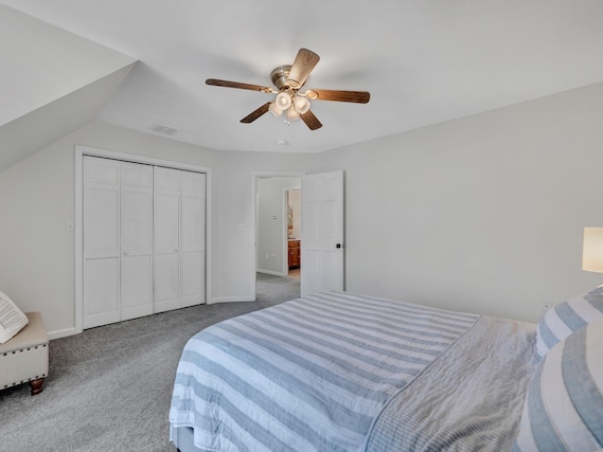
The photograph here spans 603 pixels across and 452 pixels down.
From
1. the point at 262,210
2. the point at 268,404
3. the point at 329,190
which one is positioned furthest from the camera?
the point at 262,210

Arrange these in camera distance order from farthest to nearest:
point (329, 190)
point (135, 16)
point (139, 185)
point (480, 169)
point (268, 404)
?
point (329, 190) → point (139, 185) → point (480, 169) → point (135, 16) → point (268, 404)

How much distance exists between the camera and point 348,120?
10.8ft

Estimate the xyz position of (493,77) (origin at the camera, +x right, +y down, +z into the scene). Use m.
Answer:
(1.60, -1.24, 2.39)

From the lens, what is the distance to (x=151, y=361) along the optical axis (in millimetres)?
2506

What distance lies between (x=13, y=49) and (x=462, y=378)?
115 inches

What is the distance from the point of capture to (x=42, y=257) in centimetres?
291

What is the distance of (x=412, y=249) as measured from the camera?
360 cm

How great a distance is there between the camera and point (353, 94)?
2056mm

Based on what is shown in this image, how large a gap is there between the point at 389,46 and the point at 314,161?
8.83 ft

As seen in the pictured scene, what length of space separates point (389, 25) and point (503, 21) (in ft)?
2.27

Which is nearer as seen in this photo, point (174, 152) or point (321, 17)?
point (321, 17)

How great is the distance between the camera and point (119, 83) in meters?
2.35

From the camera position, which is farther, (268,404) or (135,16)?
(135,16)

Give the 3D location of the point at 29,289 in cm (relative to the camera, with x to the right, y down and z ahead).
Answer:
(-277, 65, 282)

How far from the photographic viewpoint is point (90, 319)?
3.25m

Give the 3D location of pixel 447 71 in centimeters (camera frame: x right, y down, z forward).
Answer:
(117, -124, 228)

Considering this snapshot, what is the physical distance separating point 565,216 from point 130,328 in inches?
183

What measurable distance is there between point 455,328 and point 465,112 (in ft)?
8.17

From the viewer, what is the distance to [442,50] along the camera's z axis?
2.02 meters

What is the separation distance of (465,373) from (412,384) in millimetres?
270

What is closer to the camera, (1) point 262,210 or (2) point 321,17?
(2) point 321,17

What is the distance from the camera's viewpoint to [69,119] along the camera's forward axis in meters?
2.54
